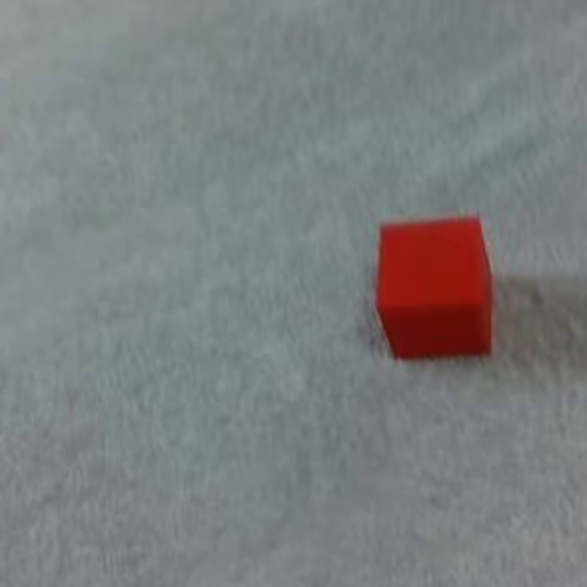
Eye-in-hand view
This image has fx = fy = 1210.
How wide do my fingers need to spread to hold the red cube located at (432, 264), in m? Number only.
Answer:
0.041
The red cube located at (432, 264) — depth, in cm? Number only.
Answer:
45.1
